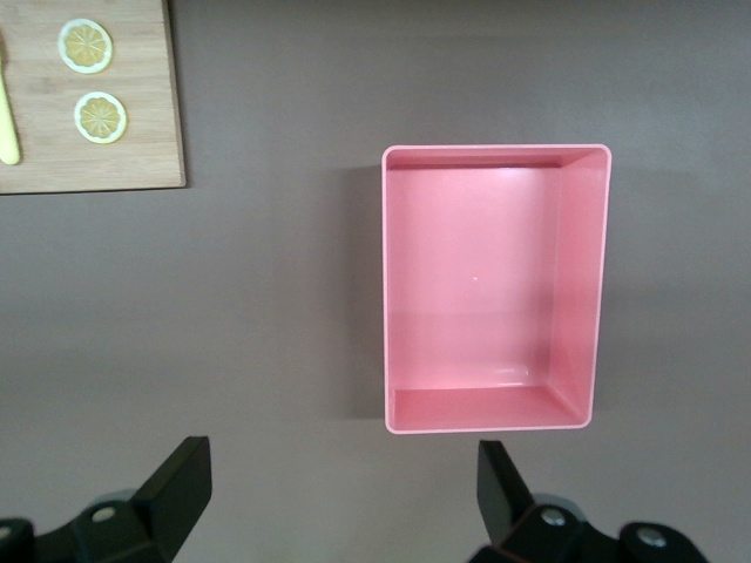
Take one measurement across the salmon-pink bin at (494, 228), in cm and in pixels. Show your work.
Actual size ≈ 25.7 cm
Edges: (384, 289), (601, 288)
Size in the image = √((601 − 384)² + (289 − 288)²) = 217 px
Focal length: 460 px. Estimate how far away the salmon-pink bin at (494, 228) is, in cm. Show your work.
Depth = focal length × actual size ÷ size in the image = 460 × 25.7 ÷ 217 = 54.5 cm
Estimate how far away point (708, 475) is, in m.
0.656
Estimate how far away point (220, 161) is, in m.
0.561
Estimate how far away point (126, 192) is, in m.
0.565
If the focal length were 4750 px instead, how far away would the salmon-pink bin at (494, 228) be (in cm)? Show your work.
Depth = focal length × actual size ÷ size in the image = 4750 × 25.7 ÷ 217 = 562.6 cm
